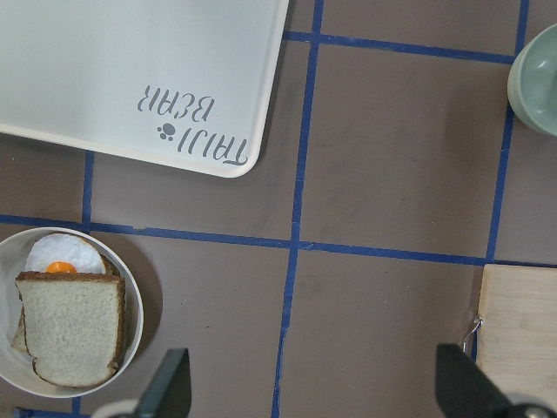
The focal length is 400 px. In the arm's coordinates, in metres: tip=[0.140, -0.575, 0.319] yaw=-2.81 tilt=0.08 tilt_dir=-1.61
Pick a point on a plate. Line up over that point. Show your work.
Plate: at (135, 296)
Where the gripper would land: (283, 248)
Error right in the image: about -0.175 m
Error up in the image: about -0.054 m
Image right, in the arm's axes = (cos(yaw), sin(yaw)) = (cos(-2.81), sin(-2.81)) = (-0.946, -0.326)
Image up, in the arm's axes = (-sin(yaw), cos(yaw)) = (0.326, -0.946)
Move = error right * image right + error up * image up = -0.175 * (-0.946, -0.326) + (-0.054) * (0.326, -0.946) = (0.148, 0.108) m
New position = tip + move = (0.140, -0.575) + (0.148, 0.108) = (0.288, -0.467) m
Length of the move = sqrt(0.148^2 + 0.108^2) = 0.183 m
Lined up to begin with (within 0.02 m)? 0.183 >= 0.02, so no
